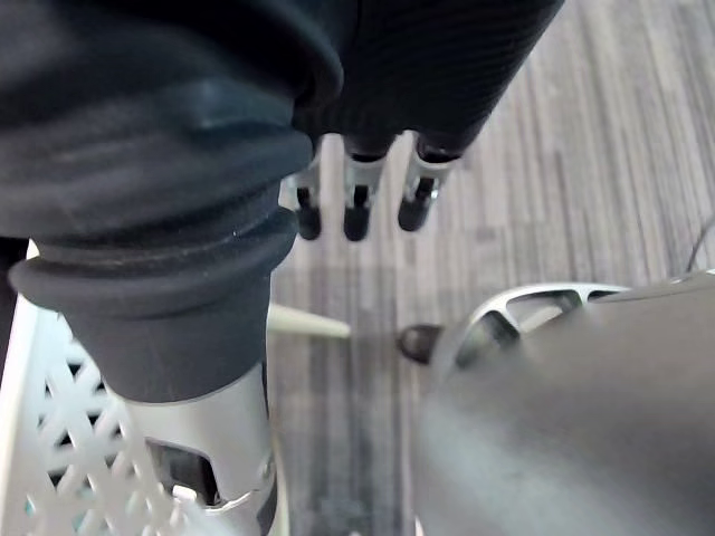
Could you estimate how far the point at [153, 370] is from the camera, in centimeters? About 6.6 cm.
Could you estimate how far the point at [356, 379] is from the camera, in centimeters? About 60.7 cm.
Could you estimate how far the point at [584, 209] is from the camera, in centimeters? About 62.8 cm.
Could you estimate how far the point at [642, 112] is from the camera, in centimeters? About 64.4 cm.
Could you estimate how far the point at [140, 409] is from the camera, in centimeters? About 7.7 cm.
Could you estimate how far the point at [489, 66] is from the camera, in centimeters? About 6.0 cm.
